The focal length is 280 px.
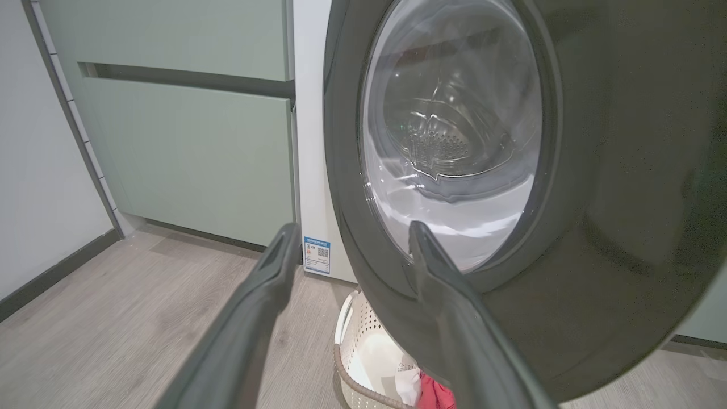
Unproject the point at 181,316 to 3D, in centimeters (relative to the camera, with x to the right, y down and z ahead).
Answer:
(-43.4, 29.1, 66.4)

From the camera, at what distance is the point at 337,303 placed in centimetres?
70.4

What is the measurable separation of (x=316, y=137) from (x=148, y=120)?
1.347ft

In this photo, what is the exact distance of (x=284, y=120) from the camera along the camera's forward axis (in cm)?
53.9

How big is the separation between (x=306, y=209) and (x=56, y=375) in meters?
0.606

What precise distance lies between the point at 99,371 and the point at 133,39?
0.670 m

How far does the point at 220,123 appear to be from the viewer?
0.579 m

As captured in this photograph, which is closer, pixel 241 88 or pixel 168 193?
pixel 241 88

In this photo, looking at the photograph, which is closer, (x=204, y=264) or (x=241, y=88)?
(x=241, y=88)

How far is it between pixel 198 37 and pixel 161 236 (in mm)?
691

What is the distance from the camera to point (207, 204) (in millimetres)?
719

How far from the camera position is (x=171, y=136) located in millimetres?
631

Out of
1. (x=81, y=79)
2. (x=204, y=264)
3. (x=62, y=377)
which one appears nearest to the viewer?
(x=62, y=377)

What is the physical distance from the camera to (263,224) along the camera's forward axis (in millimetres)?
704

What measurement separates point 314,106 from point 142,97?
1.319ft

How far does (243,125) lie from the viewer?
0.568m

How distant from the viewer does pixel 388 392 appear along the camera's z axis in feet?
1.719

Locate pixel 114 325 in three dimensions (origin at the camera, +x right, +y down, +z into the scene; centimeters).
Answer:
(-57.4, 30.2, 62.6)

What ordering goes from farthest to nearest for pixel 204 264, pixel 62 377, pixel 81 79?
pixel 204 264
pixel 81 79
pixel 62 377

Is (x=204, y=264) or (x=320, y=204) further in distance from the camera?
(x=204, y=264)

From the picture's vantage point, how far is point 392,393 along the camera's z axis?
52.2 cm

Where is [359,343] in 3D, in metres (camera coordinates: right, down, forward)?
(-0.004, 0.318, 0.601)

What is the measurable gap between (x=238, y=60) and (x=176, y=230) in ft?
2.278
